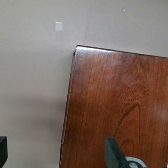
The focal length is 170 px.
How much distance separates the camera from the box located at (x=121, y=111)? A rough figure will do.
16 inches

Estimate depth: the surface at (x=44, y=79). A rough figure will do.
23 inches

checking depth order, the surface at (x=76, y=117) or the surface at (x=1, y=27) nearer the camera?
the surface at (x=76, y=117)

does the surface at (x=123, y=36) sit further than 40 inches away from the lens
no

